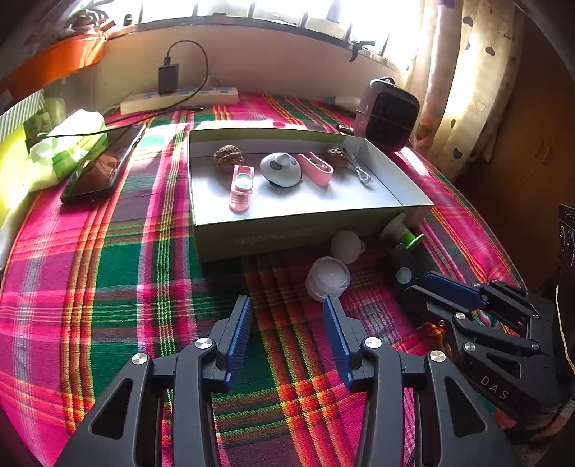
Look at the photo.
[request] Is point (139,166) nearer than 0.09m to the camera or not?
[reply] no
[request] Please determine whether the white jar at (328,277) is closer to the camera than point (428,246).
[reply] yes
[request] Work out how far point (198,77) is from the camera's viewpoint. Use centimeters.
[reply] 39.8cm
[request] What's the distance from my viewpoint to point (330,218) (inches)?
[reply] 6.1in
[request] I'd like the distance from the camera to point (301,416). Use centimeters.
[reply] 9.6cm
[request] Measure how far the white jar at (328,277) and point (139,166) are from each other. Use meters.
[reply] 0.232m
